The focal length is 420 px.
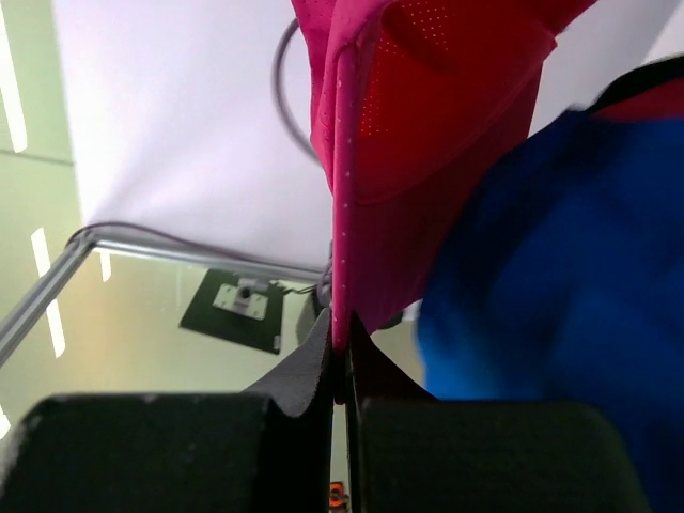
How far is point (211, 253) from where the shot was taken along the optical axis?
0.880m

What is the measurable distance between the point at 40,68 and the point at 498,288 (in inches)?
37.13

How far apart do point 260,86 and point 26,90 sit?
0.471 meters

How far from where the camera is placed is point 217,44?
0.665m

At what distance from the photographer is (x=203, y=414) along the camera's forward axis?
0.109 ft

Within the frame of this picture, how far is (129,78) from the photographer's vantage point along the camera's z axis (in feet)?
2.244

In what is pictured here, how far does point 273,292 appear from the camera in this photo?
1004 mm

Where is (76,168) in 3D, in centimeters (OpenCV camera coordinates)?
(-49.8, -16.7, 76.1)

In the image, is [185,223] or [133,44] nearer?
[133,44]

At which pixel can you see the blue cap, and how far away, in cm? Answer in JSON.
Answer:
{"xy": [556, 310], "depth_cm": 12.2}

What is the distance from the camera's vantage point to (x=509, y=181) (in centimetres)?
14.7

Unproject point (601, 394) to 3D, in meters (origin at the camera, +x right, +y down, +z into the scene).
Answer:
(0.068, 0.036, 0.111)

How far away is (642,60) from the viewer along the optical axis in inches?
28.09

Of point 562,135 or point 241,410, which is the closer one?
point 241,410

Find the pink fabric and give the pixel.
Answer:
[428,118]

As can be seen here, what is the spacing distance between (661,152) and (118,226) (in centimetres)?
90.6

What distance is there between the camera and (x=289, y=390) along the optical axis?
7.4 cm

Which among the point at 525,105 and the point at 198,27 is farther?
the point at 198,27

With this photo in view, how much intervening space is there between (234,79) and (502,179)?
0.658 meters
